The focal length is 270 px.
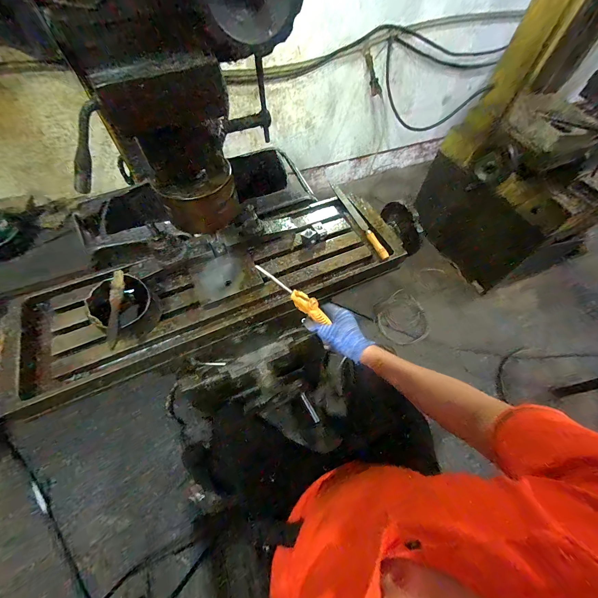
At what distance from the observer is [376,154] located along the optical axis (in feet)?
6.583

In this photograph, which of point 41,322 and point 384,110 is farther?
point 384,110

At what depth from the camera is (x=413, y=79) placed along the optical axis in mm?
1781

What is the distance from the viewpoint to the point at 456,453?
22.03 inches

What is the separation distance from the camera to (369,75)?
1516 mm

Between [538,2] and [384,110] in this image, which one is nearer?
[538,2]

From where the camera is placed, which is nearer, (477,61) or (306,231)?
(306,231)

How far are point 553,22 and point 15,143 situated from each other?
219.6cm

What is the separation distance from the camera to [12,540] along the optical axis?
0.418 metres

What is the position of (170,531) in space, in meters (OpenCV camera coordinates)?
(-0.309, 0.558, 0.657)

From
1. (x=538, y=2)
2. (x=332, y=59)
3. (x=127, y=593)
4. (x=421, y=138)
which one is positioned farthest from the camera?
(x=421, y=138)

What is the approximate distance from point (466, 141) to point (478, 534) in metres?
1.754

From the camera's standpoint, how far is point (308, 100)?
61.99 inches

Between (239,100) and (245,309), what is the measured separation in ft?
4.482

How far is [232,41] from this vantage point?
266 mm

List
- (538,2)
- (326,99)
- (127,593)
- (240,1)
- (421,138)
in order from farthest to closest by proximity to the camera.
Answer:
1. (421,138)
2. (326,99)
3. (538,2)
4. (127,593)
5. (240,1)

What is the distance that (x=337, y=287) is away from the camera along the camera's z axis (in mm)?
636

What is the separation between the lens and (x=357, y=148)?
1923mm

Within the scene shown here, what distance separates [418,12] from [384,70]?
0.319m

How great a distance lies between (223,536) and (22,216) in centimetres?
147.8

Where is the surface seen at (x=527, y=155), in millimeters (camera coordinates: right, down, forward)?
(811, -508, 973)

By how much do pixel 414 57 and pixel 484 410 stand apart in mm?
2152

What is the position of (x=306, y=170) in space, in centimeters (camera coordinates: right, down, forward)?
(5.0, -91.1, 194.7)
